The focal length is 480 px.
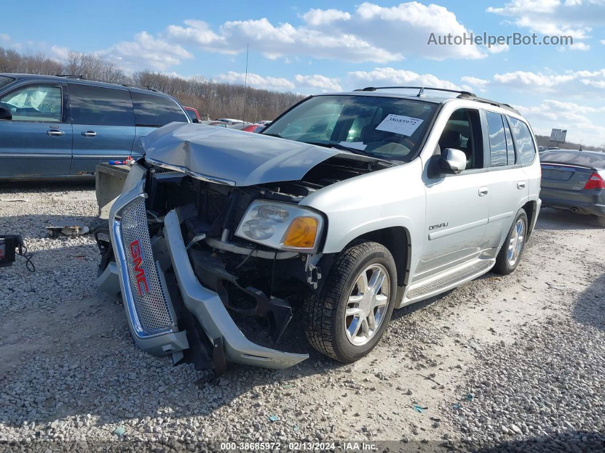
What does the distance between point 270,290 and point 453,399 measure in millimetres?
1343

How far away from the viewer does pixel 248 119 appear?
57.1 metres

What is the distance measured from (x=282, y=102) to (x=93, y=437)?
259ft

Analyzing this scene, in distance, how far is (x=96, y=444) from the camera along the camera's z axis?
2332mm

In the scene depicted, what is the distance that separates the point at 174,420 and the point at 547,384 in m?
2.50

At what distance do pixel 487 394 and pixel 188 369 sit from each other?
1.92m

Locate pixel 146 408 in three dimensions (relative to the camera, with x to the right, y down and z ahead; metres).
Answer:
(-0.85, 0.99, 2.63)

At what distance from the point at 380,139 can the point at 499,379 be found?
2002mm

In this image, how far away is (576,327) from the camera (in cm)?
441

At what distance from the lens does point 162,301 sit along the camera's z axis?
3031 mm

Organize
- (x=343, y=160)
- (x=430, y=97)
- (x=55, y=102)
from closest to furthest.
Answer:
(x=343, y=160) → (x=430, y=97) → (x=55, y=102)

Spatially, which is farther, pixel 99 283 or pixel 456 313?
pixel 456 313

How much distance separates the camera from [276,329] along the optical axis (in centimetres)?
284

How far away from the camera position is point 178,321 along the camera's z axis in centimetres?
298

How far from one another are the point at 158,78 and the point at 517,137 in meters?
77.5

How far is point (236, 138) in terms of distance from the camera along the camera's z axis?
3.40 m

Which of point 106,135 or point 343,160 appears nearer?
point 343,160

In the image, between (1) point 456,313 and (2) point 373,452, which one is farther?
(1) point 456,313

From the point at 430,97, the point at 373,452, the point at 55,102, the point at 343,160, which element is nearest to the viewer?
the point at 373,452

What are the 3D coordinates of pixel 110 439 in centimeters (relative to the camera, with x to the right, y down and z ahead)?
(-95, 105, 238)

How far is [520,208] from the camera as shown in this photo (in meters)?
5.42

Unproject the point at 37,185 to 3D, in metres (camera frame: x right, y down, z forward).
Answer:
(-4.51, -0.70, 8.23)

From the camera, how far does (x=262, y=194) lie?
2.89 metres
